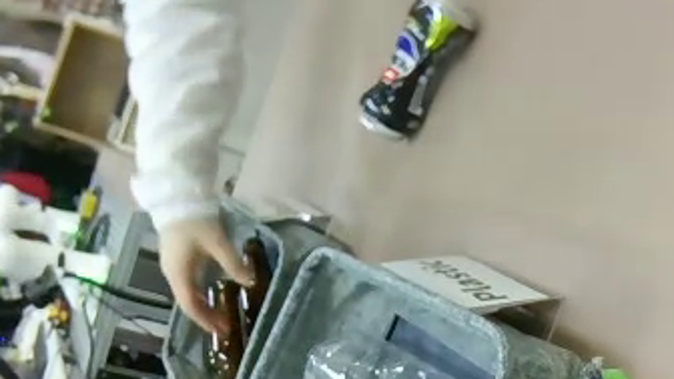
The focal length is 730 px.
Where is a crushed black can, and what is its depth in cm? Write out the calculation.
Location: (436, 33)
Edges: (381, 133), (452, 3)
Size in pixels = √((452 − 381)² + (133 − 3)²) = 148 px
True size ≈ 13.7 cm
Depth = focal length × true size ÷ size in pixels = 730 × 13.7 ÷ 148 = 67.6 cm
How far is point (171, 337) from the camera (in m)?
0.947
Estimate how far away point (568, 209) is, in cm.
48.2
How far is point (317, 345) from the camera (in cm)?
62.8
